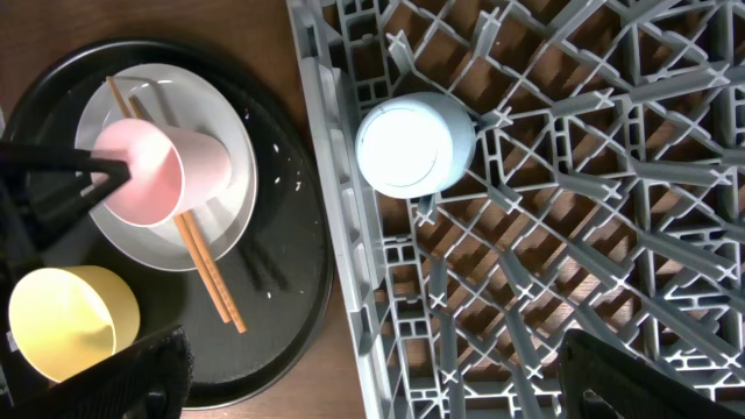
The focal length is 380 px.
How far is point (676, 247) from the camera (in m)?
0.24
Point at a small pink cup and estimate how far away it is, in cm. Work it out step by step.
Position in the image: (177, 158)
Endpoints: (148, 226), (169, 127)
Span in pixels = sqrt((169 - 148)**2 + (226 - 127)**2) = 101 px
Real span ~ 7.3 cm
Distance = focal length * real span / span in pixels = 380 * 7.3 / 101 = 27.5 cm
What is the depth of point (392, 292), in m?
0.33
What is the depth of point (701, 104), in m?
0.26
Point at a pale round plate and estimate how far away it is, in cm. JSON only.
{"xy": [182, 103], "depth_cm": 34.2}
